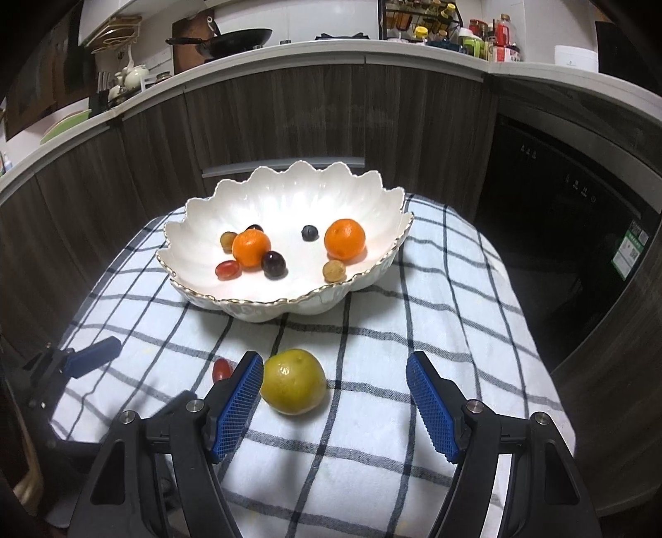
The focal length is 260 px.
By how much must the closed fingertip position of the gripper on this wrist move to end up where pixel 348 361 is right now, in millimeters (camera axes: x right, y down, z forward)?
(11, 25, 73)

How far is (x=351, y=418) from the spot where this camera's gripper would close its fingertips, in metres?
0.070

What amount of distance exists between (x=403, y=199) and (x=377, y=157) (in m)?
0.539

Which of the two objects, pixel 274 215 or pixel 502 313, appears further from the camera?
pixel 274 215

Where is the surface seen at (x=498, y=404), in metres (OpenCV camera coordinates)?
(0.128, 0.092, 0.153)

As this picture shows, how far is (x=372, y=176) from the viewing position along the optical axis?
0.315 m

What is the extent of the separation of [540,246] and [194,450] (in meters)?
0.639

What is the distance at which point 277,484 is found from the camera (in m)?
0.130

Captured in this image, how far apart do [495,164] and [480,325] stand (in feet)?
2.095

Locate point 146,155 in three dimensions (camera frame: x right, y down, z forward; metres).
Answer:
(-0.732, -0.507, 0.698)

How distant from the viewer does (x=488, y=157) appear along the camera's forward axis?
617 millimetres

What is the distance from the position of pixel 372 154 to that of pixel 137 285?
0.705 meters

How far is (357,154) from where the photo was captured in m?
0.711

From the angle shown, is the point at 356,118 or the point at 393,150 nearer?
the point at 356,118

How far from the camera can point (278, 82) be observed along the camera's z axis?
21.78 inches

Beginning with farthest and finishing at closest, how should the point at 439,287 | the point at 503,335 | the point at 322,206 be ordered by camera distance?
the point at 322,206, the point at 439,287, the point at 503,335

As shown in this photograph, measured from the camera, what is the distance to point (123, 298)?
25.6 cm

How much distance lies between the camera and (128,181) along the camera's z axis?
73.8 cm

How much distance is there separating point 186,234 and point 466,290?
0.330 metres

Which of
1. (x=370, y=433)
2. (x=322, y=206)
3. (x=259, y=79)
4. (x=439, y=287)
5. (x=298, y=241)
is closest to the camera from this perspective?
(x=370, y=433)

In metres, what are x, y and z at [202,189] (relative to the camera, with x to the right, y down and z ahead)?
(-0.497, -0.361, 0.820)

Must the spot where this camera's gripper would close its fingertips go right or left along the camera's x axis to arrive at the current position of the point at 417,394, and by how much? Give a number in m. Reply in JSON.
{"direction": "right", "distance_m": 0.036}

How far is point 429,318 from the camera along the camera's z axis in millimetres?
224

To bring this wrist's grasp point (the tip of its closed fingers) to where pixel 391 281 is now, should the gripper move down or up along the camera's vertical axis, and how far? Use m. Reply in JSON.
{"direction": "up", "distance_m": 0.041}

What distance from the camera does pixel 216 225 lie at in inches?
12.60

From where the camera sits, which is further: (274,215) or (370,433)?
(274,215)

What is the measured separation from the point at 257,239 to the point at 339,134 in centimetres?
58.0
